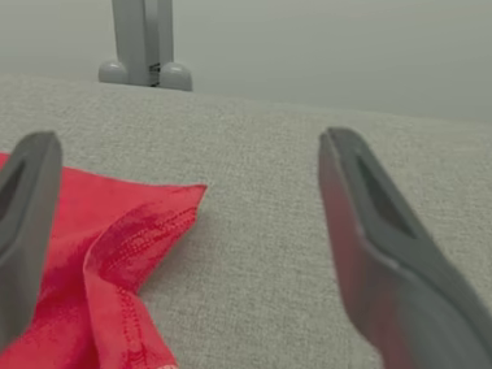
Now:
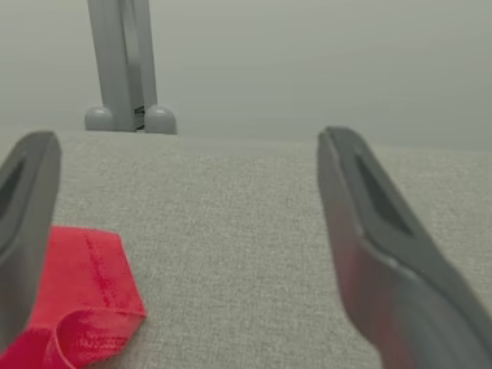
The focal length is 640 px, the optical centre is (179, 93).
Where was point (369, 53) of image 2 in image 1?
[399, 21]
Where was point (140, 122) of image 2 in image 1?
[155, 79]
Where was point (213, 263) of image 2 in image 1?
[233, 228]
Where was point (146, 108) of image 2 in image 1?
[161, 65]
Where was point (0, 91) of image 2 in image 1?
[13, 40]
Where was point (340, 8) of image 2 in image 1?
out of view
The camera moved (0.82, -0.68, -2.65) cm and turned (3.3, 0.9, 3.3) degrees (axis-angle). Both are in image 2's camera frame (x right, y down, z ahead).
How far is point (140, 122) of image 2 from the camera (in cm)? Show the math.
Same point in image 1: (155, 79)
Lens distortion: small
Corrected for the turn = (155, 79) rotated by (-3.3, -0.9, -3.3) degrees = (145, 118)
Parallax in x = 145 - 140 = 5 px, too small to triangulate
Depth by eye ≈ 82.2 cm
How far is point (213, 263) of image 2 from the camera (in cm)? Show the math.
Same point in image 1: (233, 228)
Lens distortion: small
Corrected for the turn = (233, 228) rotated by (-3.3, -0.9, -3.3) degrees = (232, 264)
Parallax in x = 232 - 213 = 19 px
Pixels from centre = 232 - 179 = 53 px
Depth = (focal length · move right - pixels from centre · move ahead) / parallax = (640 · 0.82 - 53 · (-2.65)) / 19 = (524.8 - (-140.45)) / 19 = 665.25 / 19 = 35.0 cm
